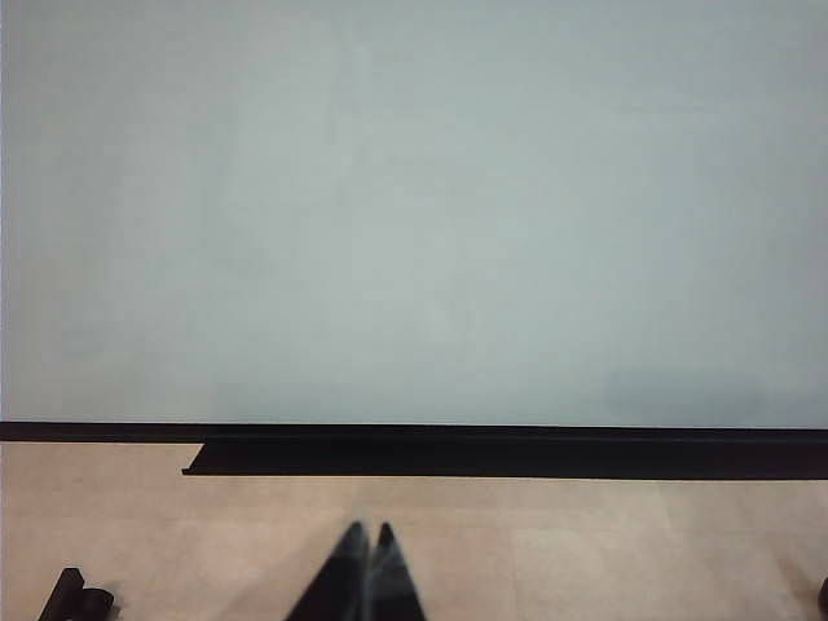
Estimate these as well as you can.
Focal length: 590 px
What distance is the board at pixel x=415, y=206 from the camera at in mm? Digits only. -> 447
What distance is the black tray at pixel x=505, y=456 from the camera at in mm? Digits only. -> 505
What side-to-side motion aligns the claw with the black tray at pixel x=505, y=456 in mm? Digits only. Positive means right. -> 75
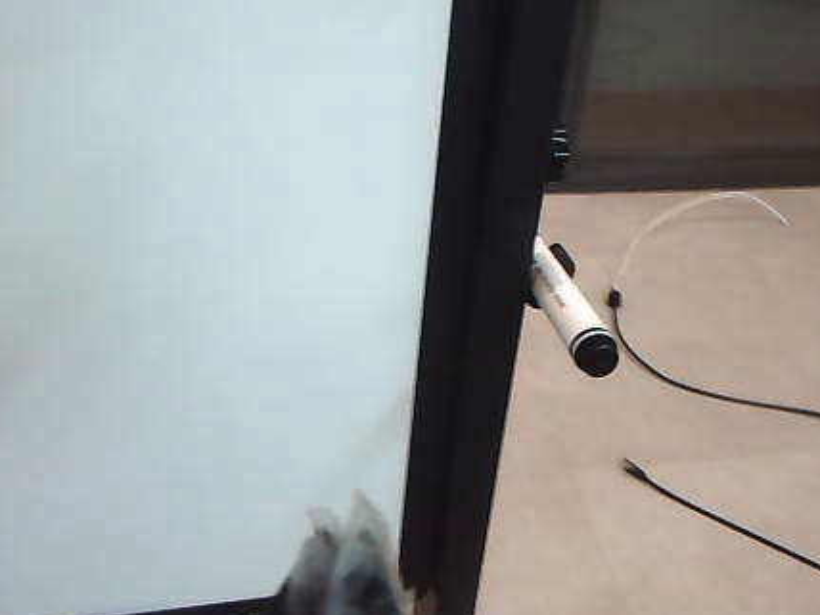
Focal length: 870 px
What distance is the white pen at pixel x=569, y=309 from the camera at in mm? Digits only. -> 300
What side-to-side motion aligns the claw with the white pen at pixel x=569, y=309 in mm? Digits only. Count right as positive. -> 56
